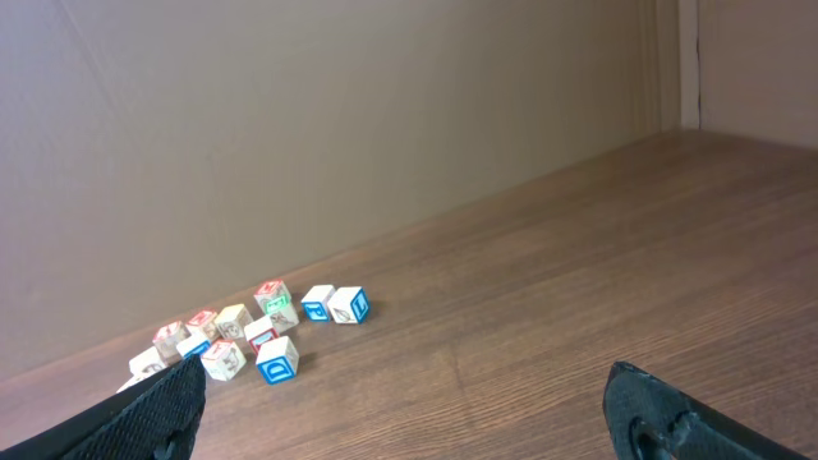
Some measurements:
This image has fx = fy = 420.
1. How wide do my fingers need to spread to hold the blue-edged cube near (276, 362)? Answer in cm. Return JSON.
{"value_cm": 4}
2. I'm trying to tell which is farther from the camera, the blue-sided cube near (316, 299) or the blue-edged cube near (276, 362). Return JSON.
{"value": "blue-sided cube"}
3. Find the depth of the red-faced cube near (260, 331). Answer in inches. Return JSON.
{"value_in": 18}
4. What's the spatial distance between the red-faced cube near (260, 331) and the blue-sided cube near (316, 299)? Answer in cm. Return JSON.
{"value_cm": 7}
